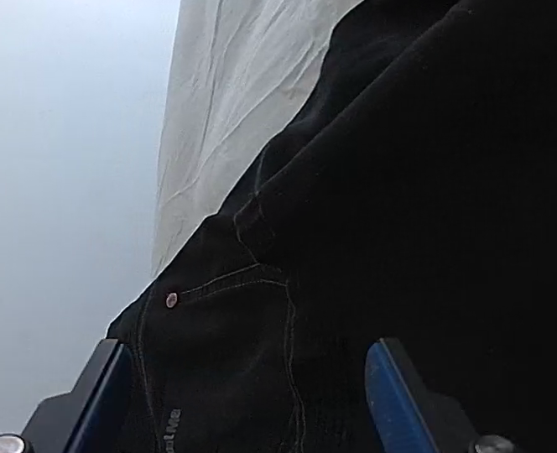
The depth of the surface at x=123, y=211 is 1289 millimetres.
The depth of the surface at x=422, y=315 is 169 millimetres.
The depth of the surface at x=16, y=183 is 1160 millimetres.
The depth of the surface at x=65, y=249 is 1172 millimetres.
